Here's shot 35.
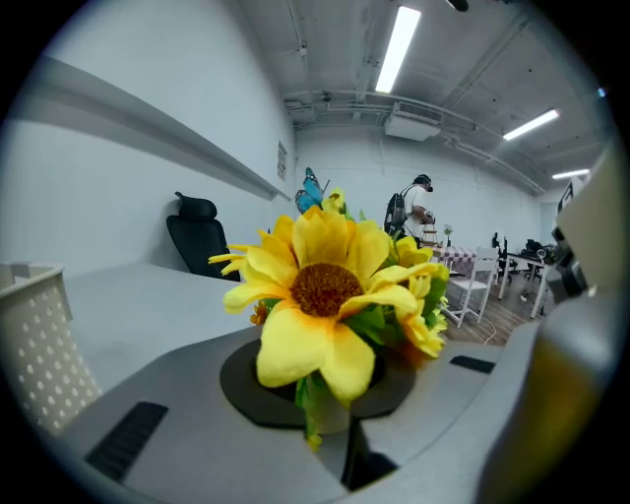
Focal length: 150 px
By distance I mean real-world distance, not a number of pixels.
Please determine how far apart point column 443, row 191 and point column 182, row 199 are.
3.92 m

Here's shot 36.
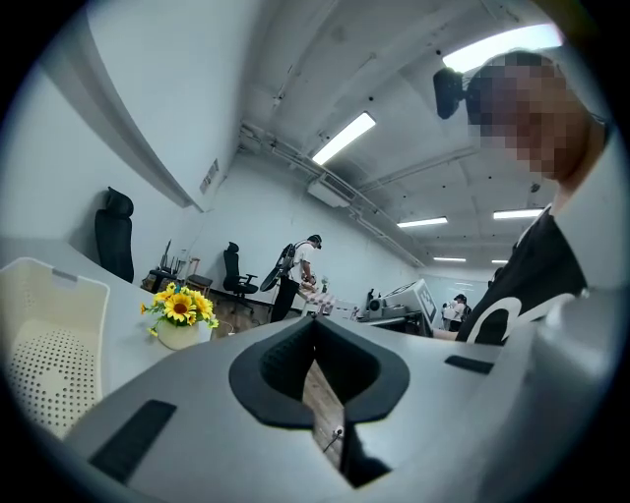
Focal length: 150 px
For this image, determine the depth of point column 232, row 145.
2.14 m

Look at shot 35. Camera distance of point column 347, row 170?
2.54 m

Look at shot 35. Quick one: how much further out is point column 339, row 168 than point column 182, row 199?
1.93 m

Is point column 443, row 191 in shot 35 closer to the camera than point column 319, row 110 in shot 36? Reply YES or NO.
NO

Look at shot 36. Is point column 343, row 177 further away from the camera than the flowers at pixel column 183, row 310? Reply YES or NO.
YES

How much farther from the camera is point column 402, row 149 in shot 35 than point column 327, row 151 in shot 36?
0.43 m

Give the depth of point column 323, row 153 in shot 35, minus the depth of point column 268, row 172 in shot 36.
-0.43 m

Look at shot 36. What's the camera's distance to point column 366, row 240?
4.49 m

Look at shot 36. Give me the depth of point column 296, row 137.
2.32 m

